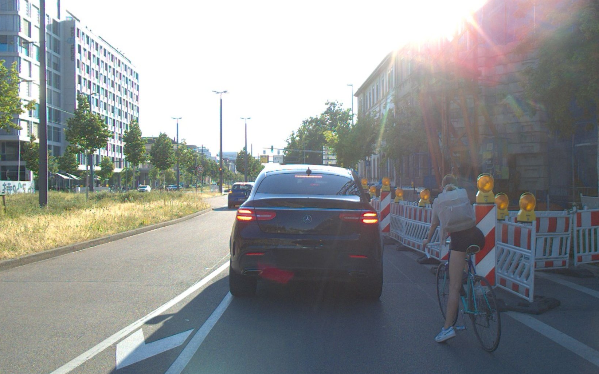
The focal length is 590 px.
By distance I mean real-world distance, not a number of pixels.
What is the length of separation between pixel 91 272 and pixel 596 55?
32.0ft

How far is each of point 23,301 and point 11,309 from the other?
1.48 ft

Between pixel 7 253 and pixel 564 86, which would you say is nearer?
pixel 7 253

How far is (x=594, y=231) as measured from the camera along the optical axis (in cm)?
1133

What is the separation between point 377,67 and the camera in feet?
185

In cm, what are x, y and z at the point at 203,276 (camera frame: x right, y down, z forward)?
(-155, 138, 954)

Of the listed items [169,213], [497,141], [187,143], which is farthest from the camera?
[187,143]

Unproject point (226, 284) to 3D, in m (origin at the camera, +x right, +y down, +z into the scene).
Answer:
(-1.08, 1.37, 8.73)

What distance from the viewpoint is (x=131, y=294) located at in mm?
7982

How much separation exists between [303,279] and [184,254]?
5.51 metres

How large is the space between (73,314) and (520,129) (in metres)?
13.1

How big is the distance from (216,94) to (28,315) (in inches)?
2742

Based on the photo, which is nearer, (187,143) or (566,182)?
(566,182)

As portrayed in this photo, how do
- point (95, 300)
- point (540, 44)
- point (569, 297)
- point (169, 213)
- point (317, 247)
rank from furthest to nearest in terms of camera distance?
point (169, 213), point (540, 44), point (569, 297), point (95, 300), point (317, 247)

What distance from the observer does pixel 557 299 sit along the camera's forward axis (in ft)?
24.7

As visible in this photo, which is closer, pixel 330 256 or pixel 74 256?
pixel 330 256

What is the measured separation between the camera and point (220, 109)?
73.7 m

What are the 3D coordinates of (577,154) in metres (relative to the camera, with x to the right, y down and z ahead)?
(8.12, -0.89, 16.89)

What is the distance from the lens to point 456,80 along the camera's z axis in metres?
17.5

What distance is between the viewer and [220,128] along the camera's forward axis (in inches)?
2903

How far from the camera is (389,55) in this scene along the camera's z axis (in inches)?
2010

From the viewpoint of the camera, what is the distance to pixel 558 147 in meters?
18.0

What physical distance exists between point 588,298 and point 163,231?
41.5 feet
